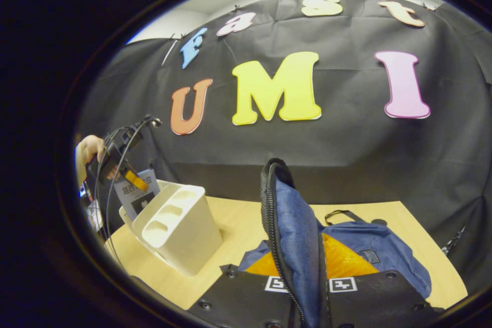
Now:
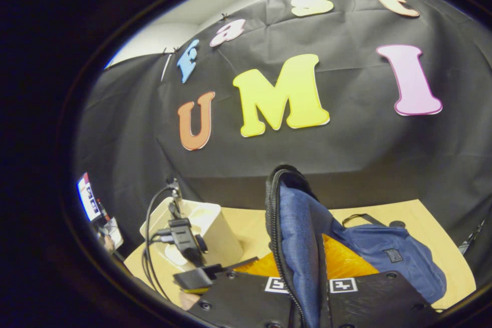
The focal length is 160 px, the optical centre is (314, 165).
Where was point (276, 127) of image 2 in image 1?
[268, 118]
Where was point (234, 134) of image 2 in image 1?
[225, 122]
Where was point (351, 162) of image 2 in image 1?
[337, 158]
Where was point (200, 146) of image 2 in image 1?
[189, 131]
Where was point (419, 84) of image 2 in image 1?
[411, 89]
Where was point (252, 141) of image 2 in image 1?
[242, 130]
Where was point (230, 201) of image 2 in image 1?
[213, 189]
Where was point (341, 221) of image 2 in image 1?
[323, 216]
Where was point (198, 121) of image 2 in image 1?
[191, 106]
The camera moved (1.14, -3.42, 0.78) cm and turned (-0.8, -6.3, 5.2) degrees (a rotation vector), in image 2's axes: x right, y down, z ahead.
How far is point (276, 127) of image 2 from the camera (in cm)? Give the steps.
In image 1: (268, 118)
Lens distortion: too large to triangulate
Estimated depth ≈ 55.3 cm
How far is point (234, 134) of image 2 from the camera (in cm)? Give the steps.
In image 1: (225, 122)
Lens distortion: too large to triangulate
Estimated depth ≈ 59.3 cm
